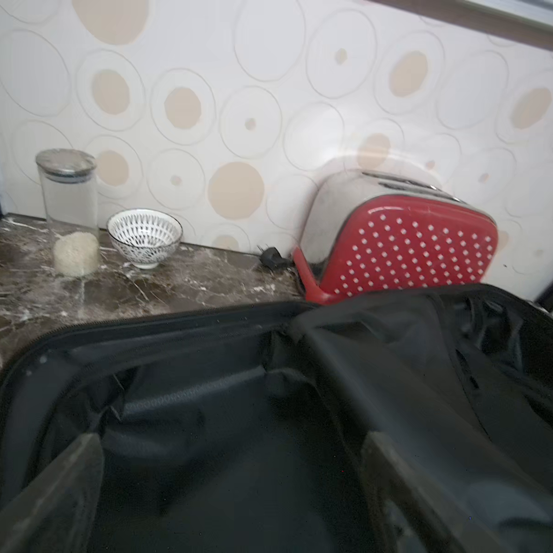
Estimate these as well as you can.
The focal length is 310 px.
How far is the toaster beyond where the jaws currently end, along the gripper axis?
Answer:
351mm.
In the left-right direction, how far is the toaster from the fingers?
Answer:
Right 228mm.
